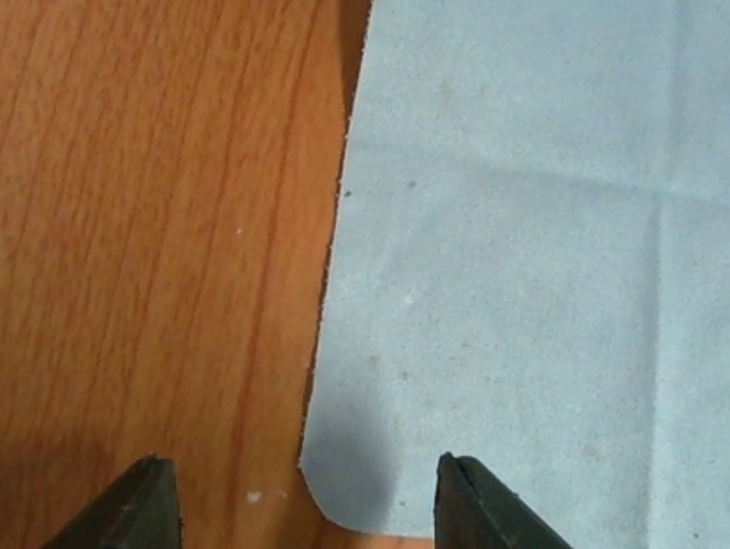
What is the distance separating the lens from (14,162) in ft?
0.330

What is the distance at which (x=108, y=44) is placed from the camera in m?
0.105

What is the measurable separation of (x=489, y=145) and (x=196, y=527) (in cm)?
7.7

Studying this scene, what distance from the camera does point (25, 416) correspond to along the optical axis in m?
0.099

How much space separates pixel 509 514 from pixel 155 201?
0.067m

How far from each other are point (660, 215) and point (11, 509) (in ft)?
0.377

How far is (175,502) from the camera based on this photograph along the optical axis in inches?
3.92

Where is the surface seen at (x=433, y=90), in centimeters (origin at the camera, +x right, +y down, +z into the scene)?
(1.1, -3.1, 11.6)

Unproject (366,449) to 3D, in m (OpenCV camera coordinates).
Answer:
(0.000, 0.027, 0.110)

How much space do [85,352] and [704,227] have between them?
0.106 meters

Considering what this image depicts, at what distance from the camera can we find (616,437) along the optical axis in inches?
4.67

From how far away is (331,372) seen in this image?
0.110 m

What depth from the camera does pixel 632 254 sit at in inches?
4.79

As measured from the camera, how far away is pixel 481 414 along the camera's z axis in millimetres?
114

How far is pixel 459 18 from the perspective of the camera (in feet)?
0.388

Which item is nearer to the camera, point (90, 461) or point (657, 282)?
point (90, 461)

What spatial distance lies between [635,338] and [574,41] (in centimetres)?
5.2

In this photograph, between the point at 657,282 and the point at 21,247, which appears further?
the point at 657,282

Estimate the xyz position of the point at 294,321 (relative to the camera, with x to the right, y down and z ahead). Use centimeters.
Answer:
(-1.1, 0.7, 10.9)

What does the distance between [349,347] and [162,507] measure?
0.037 metres
